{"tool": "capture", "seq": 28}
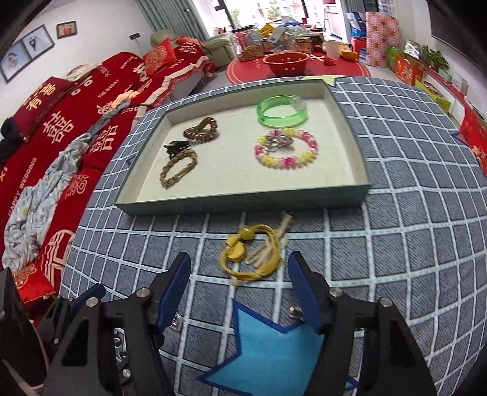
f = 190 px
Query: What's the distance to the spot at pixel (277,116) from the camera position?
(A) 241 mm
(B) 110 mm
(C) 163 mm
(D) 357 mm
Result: (A)
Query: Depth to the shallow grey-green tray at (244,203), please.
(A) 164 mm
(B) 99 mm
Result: (A)
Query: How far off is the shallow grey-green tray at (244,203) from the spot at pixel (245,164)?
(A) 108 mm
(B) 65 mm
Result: (B)
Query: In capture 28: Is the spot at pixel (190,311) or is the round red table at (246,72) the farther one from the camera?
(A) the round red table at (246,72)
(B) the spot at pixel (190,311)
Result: (A)
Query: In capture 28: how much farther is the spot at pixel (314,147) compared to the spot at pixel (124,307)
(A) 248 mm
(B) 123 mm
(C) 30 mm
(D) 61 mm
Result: (B)
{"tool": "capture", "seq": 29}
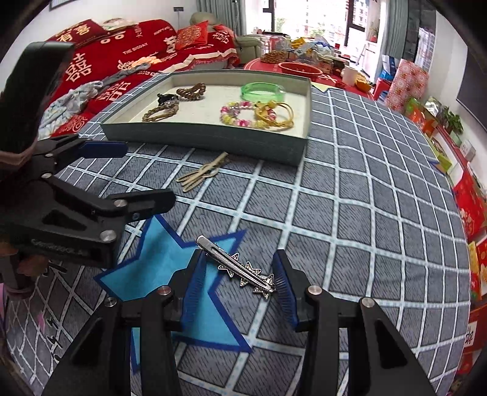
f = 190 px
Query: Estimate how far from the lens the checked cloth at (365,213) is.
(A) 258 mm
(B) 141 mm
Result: (B)
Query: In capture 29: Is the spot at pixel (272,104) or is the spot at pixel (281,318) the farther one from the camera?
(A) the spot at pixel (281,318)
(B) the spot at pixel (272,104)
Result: (B)
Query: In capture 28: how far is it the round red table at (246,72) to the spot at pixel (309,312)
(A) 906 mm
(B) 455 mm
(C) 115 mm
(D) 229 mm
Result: (A)
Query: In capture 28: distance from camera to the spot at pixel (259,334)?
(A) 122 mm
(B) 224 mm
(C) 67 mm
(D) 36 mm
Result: (A)
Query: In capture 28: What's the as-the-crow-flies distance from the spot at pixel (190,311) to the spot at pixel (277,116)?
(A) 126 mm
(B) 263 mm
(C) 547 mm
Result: (B)
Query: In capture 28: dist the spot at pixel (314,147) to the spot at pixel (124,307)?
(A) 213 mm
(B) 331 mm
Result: (A)
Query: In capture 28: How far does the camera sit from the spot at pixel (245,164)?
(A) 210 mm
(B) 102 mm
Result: (A)
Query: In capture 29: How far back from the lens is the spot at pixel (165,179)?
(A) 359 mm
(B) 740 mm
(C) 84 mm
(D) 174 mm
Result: (D)
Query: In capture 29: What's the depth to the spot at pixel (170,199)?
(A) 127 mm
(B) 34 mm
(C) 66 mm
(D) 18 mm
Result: (A)
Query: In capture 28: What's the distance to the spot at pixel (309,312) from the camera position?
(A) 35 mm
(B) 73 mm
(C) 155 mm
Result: (B)
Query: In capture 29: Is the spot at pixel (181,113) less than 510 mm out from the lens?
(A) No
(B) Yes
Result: (B)
